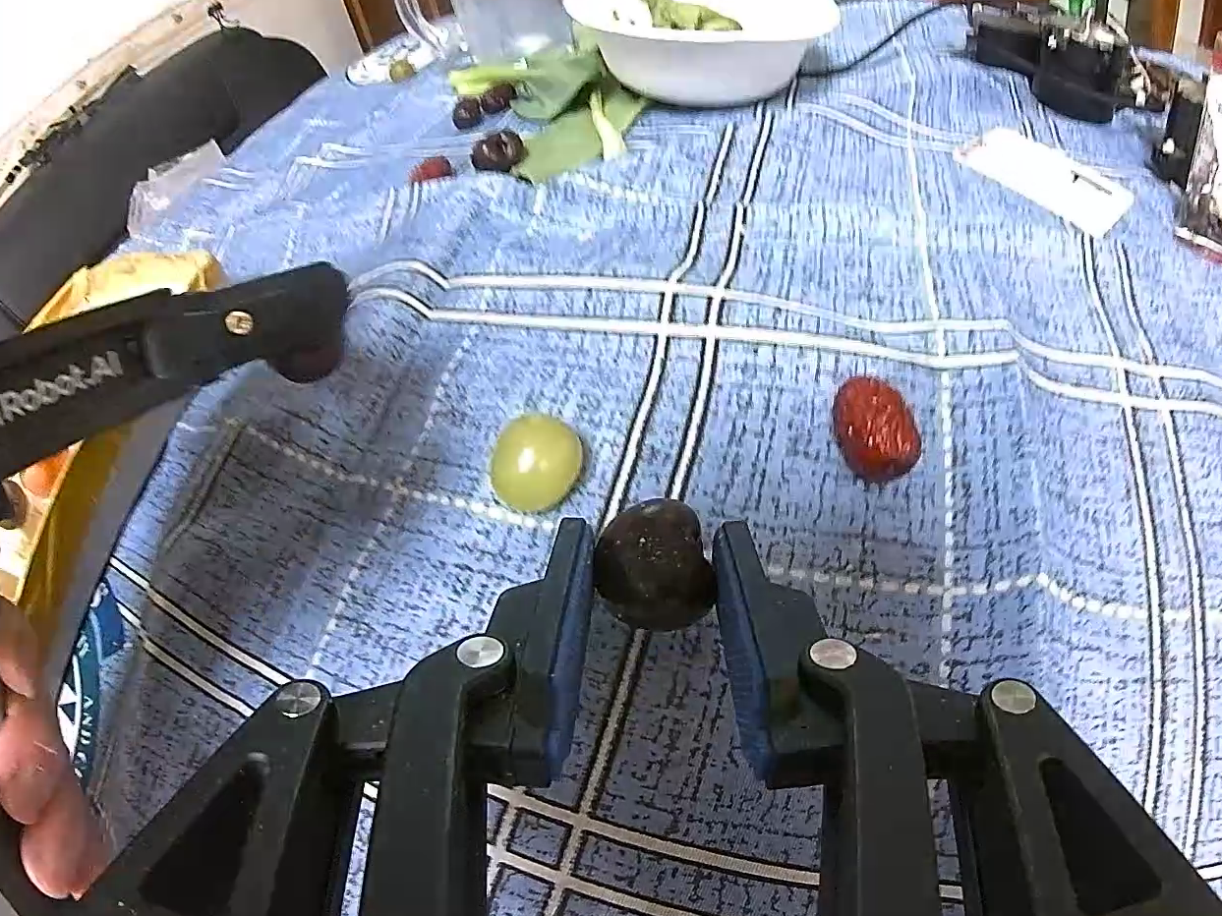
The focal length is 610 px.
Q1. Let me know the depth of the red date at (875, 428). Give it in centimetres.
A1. 14.2cm

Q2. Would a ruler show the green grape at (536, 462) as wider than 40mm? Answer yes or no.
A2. no

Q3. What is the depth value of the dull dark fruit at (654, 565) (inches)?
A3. 4.5in

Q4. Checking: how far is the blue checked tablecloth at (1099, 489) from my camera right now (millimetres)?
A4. 129mm

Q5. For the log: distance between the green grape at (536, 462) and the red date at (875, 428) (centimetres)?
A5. 8.5cm

